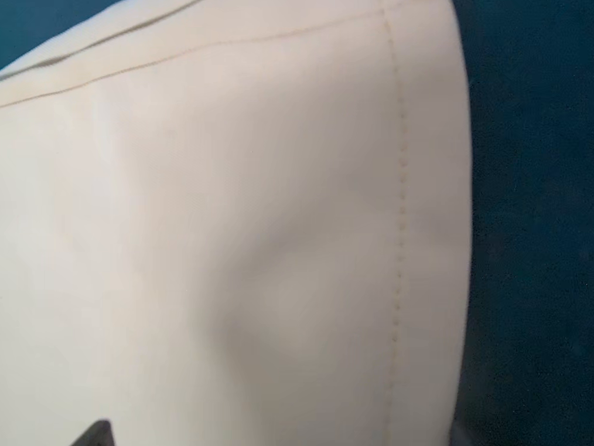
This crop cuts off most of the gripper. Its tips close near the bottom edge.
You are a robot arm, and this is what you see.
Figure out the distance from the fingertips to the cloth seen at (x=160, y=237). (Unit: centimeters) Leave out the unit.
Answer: 6.4
